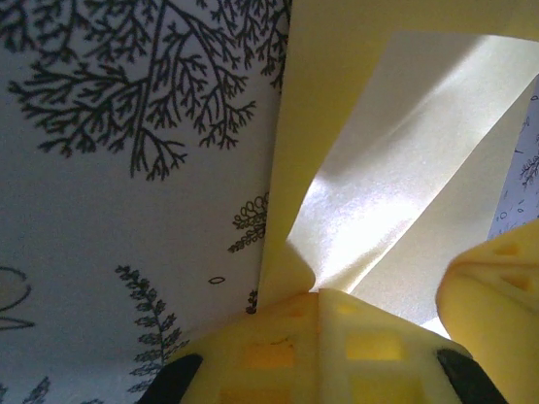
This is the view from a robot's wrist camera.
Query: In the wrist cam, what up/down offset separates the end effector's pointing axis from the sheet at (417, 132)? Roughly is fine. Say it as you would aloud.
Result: up: four centimetres
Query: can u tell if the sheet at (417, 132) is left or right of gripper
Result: right
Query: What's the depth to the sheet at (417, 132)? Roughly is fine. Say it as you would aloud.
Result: nine centimetres
